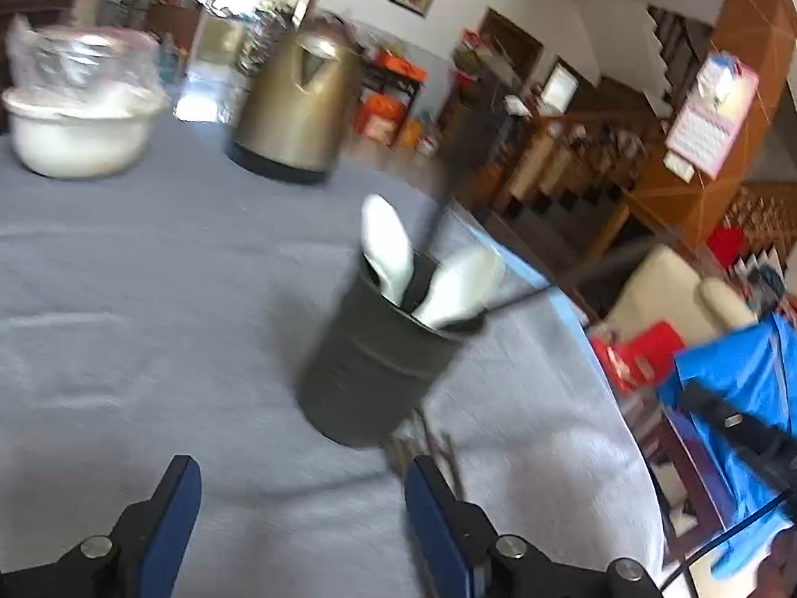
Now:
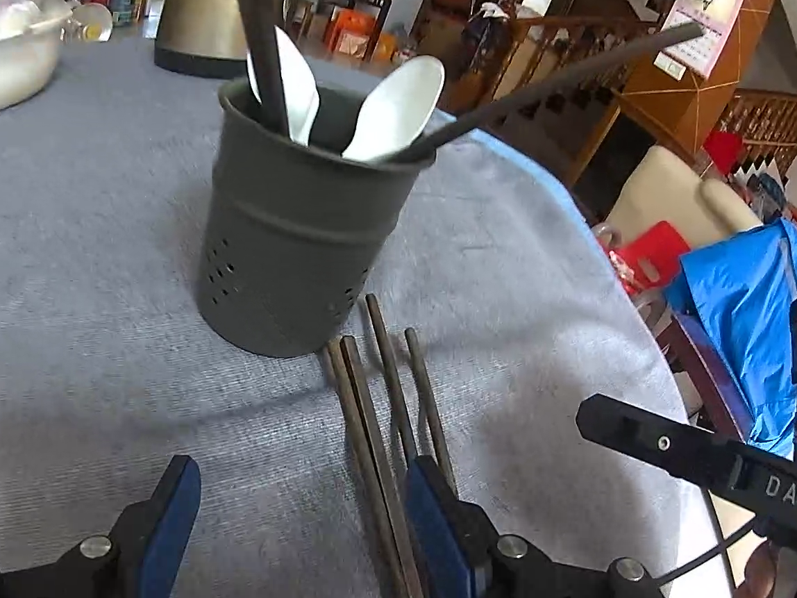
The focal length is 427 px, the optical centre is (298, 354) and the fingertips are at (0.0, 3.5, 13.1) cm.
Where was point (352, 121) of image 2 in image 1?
[427, 279]
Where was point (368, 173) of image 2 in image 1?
[442, 339]
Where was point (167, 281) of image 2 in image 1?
[273, 380]
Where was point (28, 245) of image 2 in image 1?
[150, 329]
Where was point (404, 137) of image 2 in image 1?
[466, 304]
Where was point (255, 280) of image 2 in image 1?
[357, 396]
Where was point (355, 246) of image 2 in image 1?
[421, 380]
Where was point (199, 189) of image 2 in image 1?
[291, 304]
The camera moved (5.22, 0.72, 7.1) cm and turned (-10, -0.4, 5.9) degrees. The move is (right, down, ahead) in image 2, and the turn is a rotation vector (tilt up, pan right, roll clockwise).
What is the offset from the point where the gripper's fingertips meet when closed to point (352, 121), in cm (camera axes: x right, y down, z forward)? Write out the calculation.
Match in image 1: (427, 279)
Lens distortion: significant, but it mostly cancels in the depth
With the camera's turn undone = (427, 279) rotated by (10, 0.4, -5.9) degrees = (424, 185)
Disparity in x = 424 - 352 = 72 px
Pixels from centre = 424 - 298 = 126 px
Depth = (focal length * move right - pixels from centre * move ahead) / disparity = (427 * 5.22 - 126 * 7.1) / 72 = (2228.94 - 894.6) / 72 = 1334.34 / 72 = 18.5 cm
Right of the camera: about 2.6 cm
Down from the camera: about -11.4 cm
From the fingertips = (right, down, depth) - fingertips = (2.6, -11.4, 18.5) - (0.0, 3.5, 13.1) = (2.6, -14.9, 5.4) cm
Between the fingers? no
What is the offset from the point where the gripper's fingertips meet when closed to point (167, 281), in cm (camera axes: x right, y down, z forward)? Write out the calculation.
Match in image 1: (273, 380)
Lens distortion: small
With the camera's turn undone = (273, 380) rotated by (10, 0.4, -5.9) degrees = (275, 308)
Disparity in x = 275 - 167 = 108 px
Pixels from centre = 275 - 298 = -23 px
Depth = (focal length * move right - pixels from centre * move ahead) / disparity = (427 * 5.22 - (-23) * 7.1) / 108 = (2228.94 - (-163.3)) / 108 = 2392.24 / 108 = 22.2 cm
Right of the camera: about -7.1 cm
Down from the camera: about -4.0 cm
From the fingertips = (right, down, depth) - fingertips = (-7.1, -4.0, 22.2) - (0.0, 3.5, 13.1) = (-7.1, -7.5, 9.1) cm
Between the fingers? no
